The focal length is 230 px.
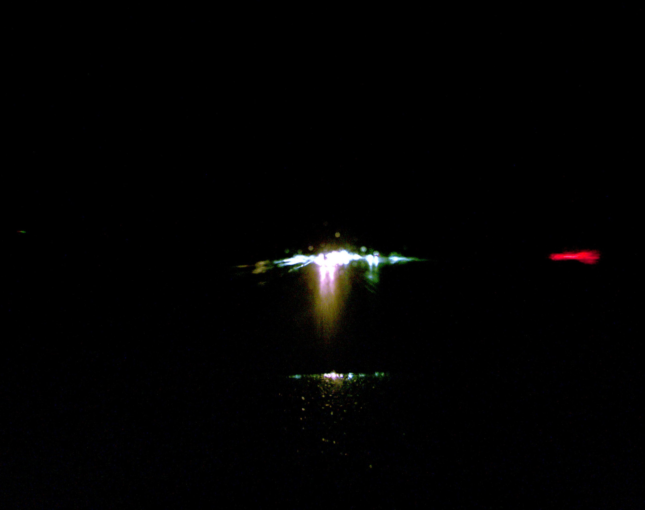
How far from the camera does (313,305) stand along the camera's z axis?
7.70 metres

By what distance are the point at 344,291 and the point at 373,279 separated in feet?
16.1

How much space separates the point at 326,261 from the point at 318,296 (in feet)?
81.0

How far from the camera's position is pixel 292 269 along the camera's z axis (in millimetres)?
30892

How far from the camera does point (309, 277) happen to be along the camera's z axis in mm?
17409

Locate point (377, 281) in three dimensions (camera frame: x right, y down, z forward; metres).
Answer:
(3.14, 1.42, 13.27)

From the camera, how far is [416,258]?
120 ft

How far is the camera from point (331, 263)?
36242mm

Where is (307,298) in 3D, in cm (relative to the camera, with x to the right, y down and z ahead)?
(-65, 161, 882)

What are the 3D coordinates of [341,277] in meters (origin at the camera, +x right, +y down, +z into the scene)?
(1.30, 1.46, 16.90)

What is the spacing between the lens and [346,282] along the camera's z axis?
13857mm

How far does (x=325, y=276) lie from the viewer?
57.0ft

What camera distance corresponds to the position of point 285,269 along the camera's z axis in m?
25.5

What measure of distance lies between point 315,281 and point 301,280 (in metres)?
1.45

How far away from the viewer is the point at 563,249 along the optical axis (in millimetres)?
25592
